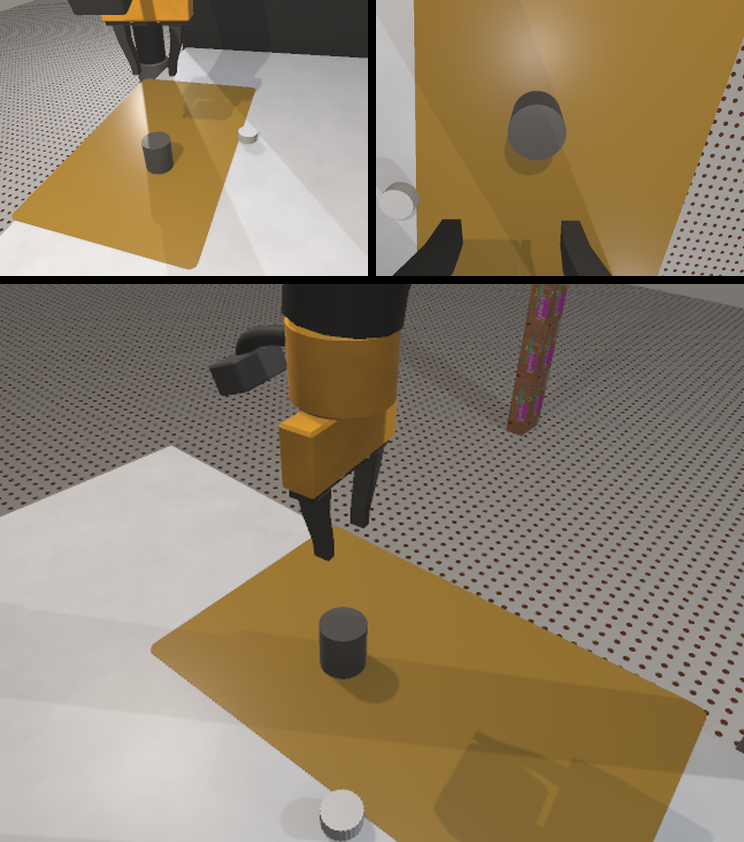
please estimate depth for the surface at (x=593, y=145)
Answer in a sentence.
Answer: From the look of it, the surface at (x=593, y=145) is 29.2 centimeters from the camera.
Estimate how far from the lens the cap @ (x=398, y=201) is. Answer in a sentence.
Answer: From the viewpoint of this photo, the cap @ (x=398, y=201) is 28.0 centimeters away.
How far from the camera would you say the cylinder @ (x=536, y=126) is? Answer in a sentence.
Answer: The camera sees the cylinder @ (x=536, y=126) at a depth of 22.6 centimeters.
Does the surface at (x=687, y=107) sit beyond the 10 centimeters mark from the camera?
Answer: yes
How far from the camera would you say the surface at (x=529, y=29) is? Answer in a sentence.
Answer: The z-distance from the camera to the surface at (x=529, y=29) is 24.9 centimeters.
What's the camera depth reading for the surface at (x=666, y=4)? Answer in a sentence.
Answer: The distance between the lens and the surface at (x=666, y=4) is 25.2 centimeters.
